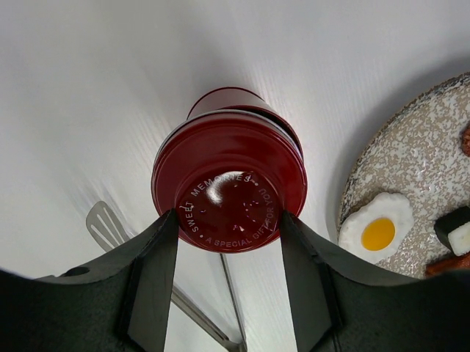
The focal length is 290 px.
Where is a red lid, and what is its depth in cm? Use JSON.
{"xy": [229, 171], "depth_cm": 12.9}
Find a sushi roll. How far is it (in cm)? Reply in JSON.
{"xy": [452, 226], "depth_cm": 30.1}
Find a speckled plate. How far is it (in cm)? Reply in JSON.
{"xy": [415, 159], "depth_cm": 28.7}
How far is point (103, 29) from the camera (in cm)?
22.8
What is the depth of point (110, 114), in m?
0.255
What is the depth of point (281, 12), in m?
0.233
